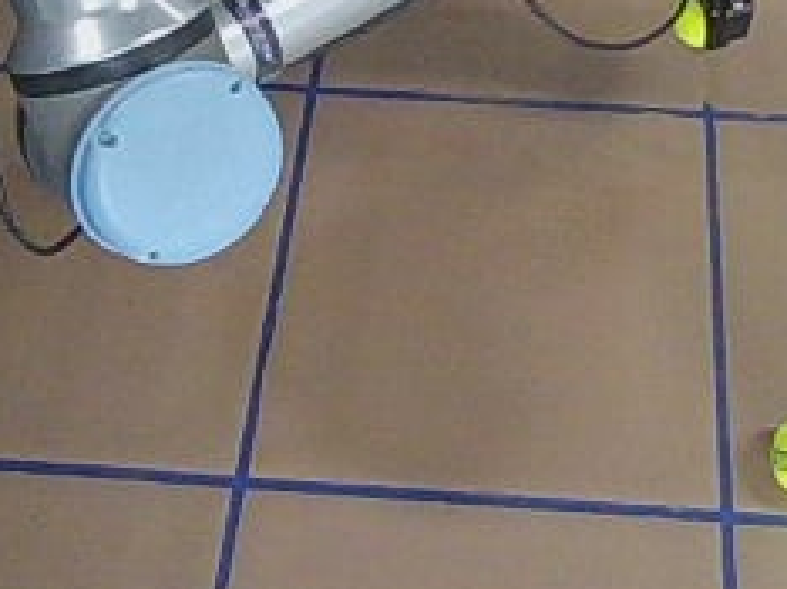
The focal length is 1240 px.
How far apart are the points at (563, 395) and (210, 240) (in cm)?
46.9
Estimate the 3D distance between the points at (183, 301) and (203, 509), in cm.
19.4
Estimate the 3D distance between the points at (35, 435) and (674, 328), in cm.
55.7
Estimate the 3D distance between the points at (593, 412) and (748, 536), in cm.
15.9
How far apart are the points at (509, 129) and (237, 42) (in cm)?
43.8
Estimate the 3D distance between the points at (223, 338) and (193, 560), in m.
0.194
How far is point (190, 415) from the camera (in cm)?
105.9
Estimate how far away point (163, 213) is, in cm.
66.7
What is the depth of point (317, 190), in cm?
118.6
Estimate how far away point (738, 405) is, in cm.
106.1
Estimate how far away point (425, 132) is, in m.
1.223
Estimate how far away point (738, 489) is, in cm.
102.1
